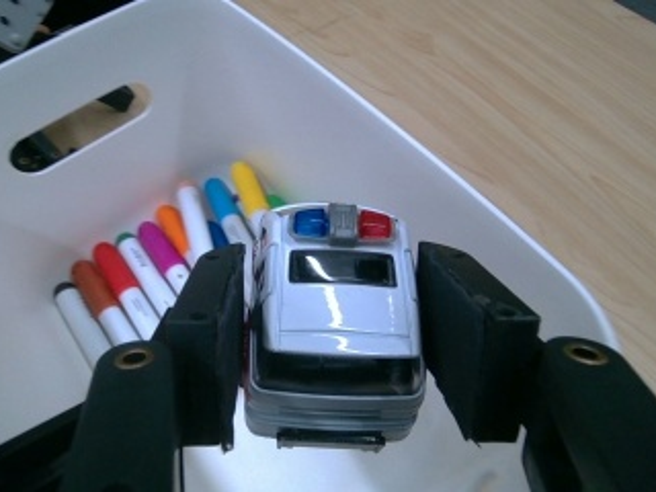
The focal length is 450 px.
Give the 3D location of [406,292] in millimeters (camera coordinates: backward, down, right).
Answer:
(-94, 10, 16)

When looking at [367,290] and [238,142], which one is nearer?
[367,290]

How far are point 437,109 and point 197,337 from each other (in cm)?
35.0

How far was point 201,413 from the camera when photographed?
0.074 metres

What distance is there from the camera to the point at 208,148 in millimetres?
285

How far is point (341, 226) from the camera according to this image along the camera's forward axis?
0.097 m

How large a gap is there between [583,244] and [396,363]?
283 mm

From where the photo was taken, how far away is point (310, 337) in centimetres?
8.6

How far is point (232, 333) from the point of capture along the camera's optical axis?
0.270ft

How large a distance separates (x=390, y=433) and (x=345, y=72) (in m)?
0.362

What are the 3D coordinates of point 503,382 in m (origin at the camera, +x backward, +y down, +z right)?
(-0.076, 0.023, 0.029)

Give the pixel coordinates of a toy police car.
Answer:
(333, 308)

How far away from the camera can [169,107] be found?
0.815ft

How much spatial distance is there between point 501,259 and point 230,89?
174 millimetres

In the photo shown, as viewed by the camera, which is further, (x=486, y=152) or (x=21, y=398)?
(x=486, y=152)

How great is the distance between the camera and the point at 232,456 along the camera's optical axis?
0.245 metres

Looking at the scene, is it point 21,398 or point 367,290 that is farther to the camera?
point 21,398

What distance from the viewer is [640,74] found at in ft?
1.307
